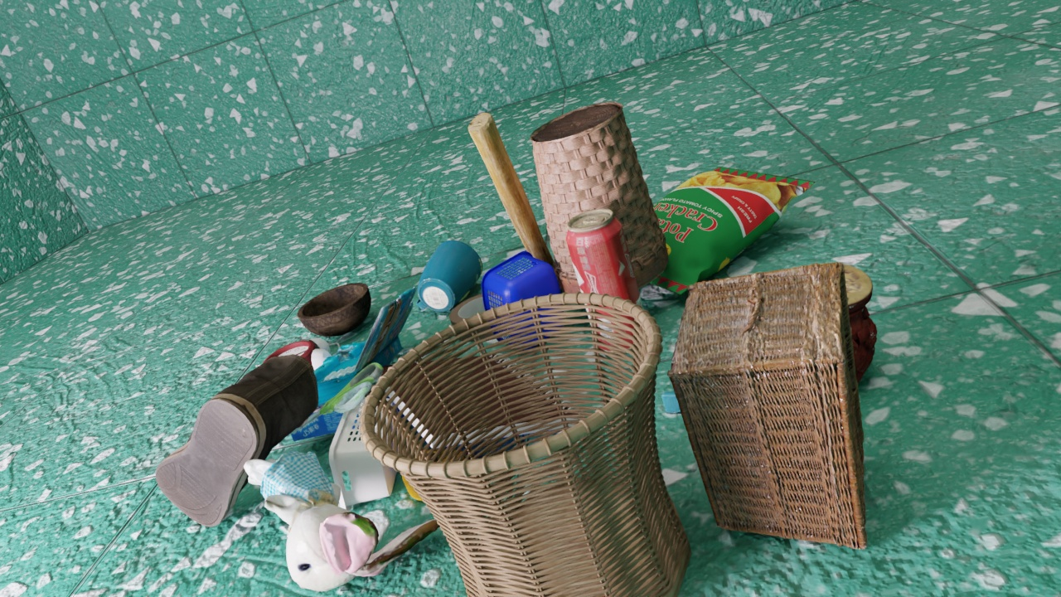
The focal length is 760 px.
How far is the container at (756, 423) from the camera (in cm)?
57.3
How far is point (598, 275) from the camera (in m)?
0.867
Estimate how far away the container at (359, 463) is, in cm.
82.6
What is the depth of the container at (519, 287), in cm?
99.5
